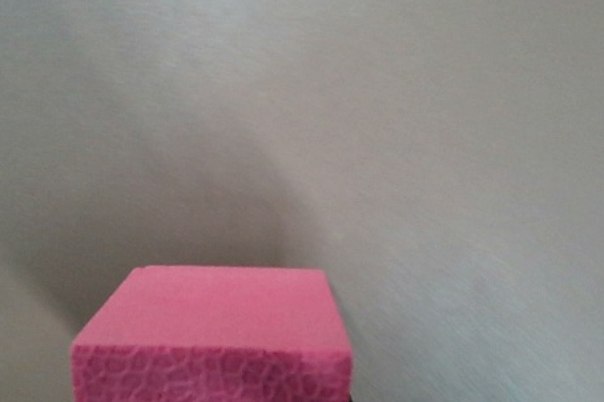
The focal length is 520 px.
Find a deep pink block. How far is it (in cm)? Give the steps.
Location: (213, 370)
Endpoints: (75, 395), (347, 395)
Size in pixels = 347 - 75 = 272 px
Actual size ≈ 5.7 cm
Depth = focal length * actual size / size in pixels = 520 * 5.7 / 272 = 10.9 cm
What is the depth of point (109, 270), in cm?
18.8
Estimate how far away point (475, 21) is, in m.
0.172
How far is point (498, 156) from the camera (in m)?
0.178
